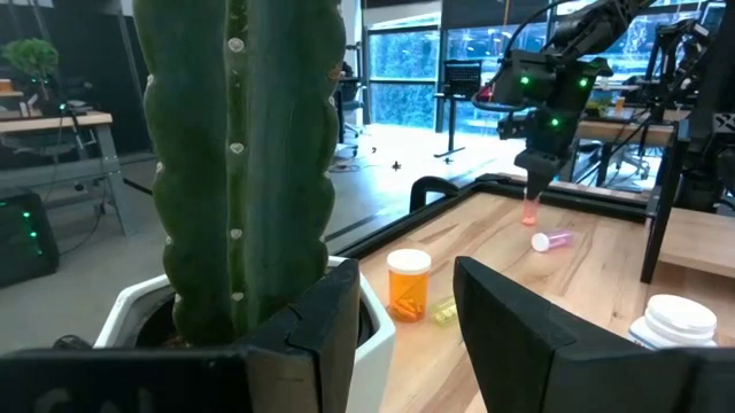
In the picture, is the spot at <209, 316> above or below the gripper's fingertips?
below
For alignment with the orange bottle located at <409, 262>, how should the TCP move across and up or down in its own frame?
2.8 cm to the right, then 12.5 cm down
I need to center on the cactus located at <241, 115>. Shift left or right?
left
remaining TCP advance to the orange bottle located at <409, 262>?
24.4 cm
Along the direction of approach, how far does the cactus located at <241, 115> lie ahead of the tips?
2.4 cm
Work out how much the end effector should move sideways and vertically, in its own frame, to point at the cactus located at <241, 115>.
5.1 cm to the left, then 4.3 cm up
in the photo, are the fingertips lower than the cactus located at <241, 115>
yes
